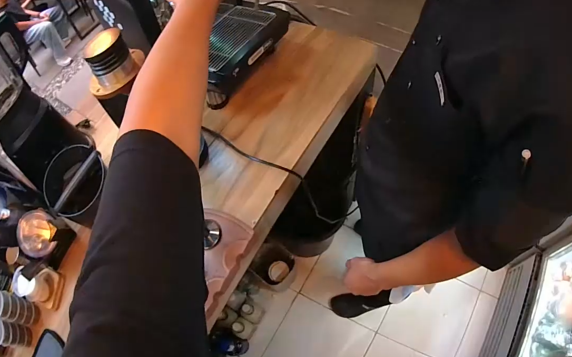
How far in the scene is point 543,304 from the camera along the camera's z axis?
91.8 centimetres

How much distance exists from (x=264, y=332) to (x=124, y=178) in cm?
128.3

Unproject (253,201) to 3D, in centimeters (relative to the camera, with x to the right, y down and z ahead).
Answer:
(-6.6, 4.6, 65.7)

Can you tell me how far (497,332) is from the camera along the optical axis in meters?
1.081

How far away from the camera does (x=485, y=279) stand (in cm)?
133.7

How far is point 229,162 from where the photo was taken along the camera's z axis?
712mm

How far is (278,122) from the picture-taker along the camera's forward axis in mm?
757

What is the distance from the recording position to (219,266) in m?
0.589

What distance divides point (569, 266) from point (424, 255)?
39.39 inches

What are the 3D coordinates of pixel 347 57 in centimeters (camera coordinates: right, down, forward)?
(16.4, -34.0, 85.1)

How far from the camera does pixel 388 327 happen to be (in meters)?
1.278

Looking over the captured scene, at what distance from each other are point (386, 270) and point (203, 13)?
1.719 feet

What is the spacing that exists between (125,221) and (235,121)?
0.594 metres

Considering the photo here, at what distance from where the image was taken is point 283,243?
1.458 metres

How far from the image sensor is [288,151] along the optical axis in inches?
27.99

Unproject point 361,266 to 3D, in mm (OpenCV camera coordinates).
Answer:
(156, 182, 644)
